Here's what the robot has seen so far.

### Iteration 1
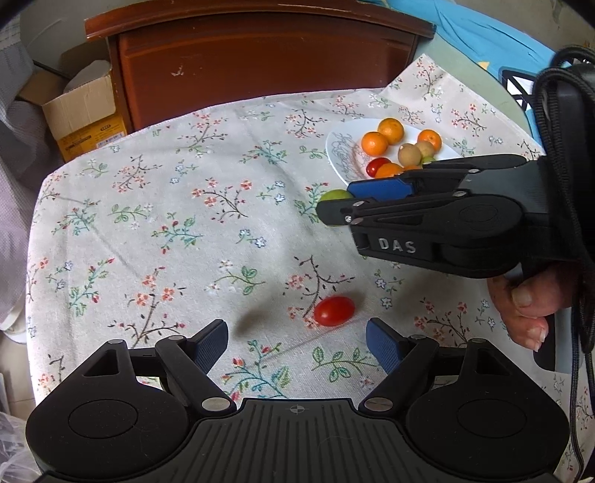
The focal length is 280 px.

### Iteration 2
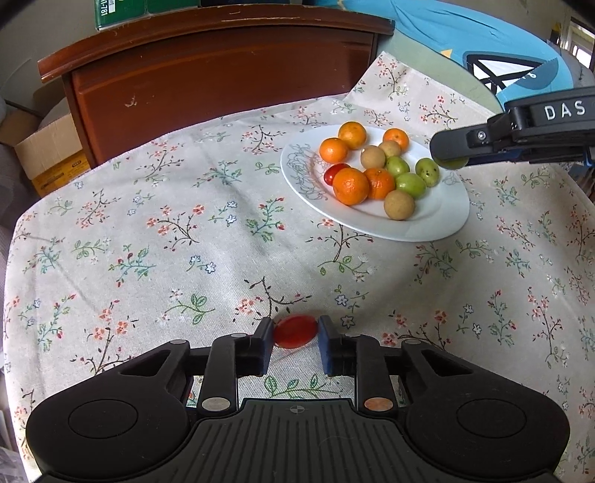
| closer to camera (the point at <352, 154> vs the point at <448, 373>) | The point at <448, 373> |
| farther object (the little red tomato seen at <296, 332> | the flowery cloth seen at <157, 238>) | The flowery cloth |
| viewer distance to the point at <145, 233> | 21 cm |
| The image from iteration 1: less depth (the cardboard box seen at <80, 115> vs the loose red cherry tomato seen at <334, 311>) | The loose red cherry tomato |

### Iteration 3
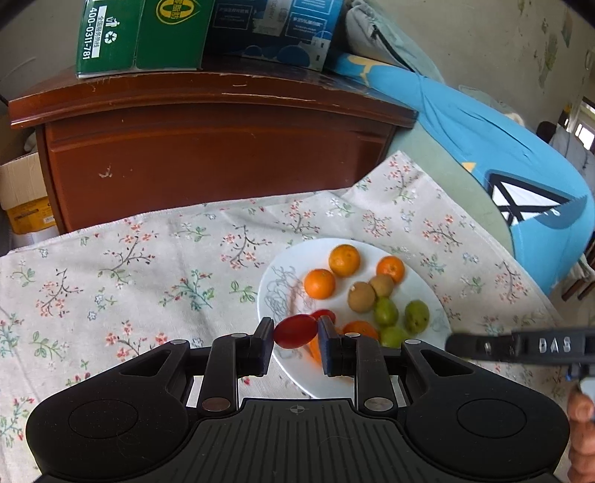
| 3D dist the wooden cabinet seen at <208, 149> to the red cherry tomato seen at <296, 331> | 21 cm |
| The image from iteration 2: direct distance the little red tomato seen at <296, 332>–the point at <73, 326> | 17 cm |
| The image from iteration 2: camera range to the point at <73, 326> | 15 cm |
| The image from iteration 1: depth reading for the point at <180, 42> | 21 cm |
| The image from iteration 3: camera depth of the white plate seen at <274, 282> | 25 cm |
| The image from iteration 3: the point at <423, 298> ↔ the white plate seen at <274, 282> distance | 17 cm |
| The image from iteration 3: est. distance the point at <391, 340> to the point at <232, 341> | 17 cm |
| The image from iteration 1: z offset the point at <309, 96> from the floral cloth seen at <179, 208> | 13 cm |
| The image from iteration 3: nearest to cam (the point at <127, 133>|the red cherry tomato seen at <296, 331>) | The red cherry tomato seen at <296, 331> |
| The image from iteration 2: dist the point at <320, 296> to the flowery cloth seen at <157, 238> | 14 cm |
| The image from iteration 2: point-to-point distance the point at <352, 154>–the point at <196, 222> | 19 cm |
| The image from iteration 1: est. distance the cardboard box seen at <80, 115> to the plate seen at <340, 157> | 40 cm |
